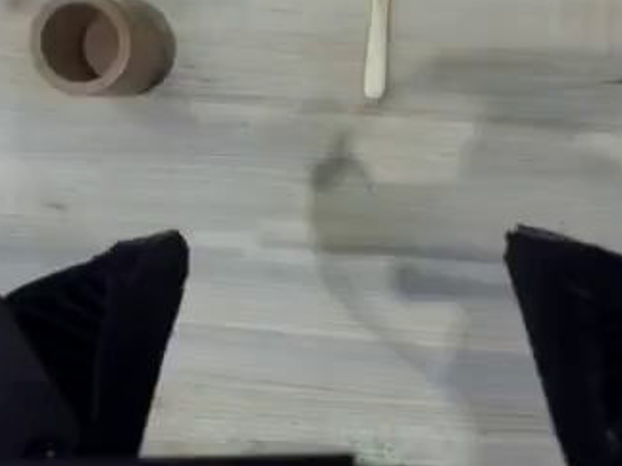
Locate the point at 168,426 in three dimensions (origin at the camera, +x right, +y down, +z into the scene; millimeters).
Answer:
(-95, 130, 487)

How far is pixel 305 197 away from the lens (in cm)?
45.0

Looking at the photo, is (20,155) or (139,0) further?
(20,155)

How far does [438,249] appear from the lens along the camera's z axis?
44.8cm

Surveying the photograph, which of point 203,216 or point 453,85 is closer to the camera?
point 453,85

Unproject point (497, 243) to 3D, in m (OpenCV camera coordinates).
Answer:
(0.119, 0.007, 0.444)

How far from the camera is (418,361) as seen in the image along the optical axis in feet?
1.518

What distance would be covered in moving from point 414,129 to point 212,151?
0.423 feet

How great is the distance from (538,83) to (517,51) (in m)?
0.024

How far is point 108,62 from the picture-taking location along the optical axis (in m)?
0.445

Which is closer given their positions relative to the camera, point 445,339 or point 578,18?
point 578,18

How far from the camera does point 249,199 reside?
454 millimetres

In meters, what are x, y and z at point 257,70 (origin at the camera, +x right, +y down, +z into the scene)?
(-0.034, -0.102, 0.439)

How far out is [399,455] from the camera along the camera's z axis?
47.5cm

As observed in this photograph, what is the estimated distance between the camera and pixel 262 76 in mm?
439

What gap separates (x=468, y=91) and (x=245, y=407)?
0.830 ft

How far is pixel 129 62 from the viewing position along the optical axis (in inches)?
15.43

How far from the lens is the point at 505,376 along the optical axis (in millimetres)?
459

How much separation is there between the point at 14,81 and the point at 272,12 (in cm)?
17.2

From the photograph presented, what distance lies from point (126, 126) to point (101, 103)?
0.85 inches

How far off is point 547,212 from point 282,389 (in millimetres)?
208
